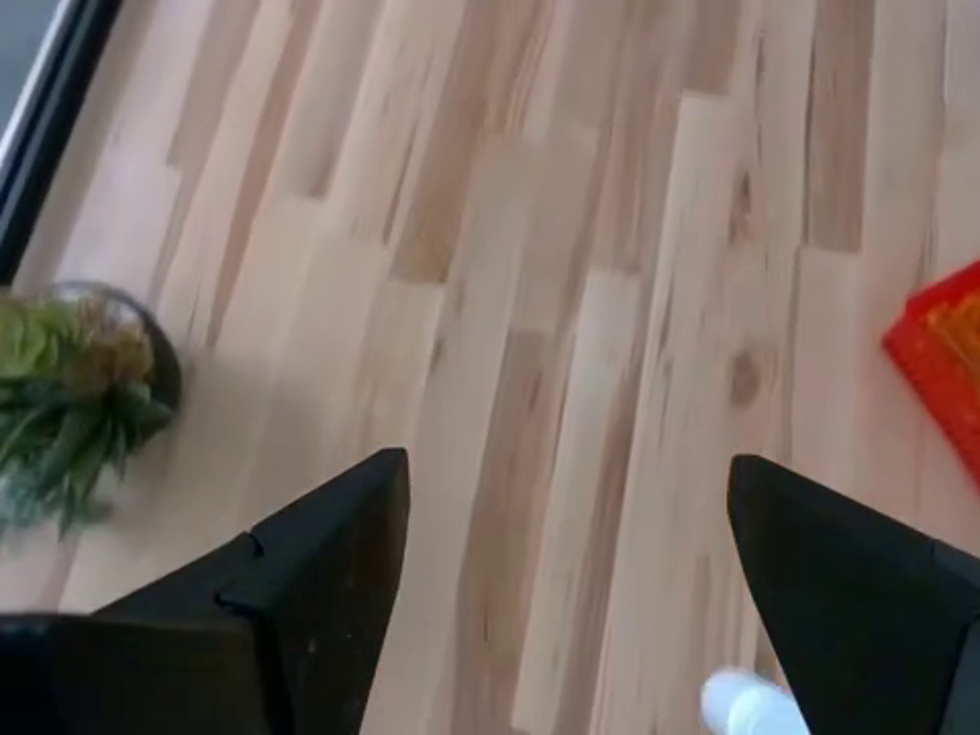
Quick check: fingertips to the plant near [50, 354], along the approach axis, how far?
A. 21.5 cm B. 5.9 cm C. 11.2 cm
A. 21.5 cm
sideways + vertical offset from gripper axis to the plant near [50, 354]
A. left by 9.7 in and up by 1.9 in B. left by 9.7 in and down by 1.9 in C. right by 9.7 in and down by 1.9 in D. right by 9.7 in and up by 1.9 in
B. left by 9.7 in and down by 1.9 in
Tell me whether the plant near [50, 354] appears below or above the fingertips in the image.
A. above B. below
A. above
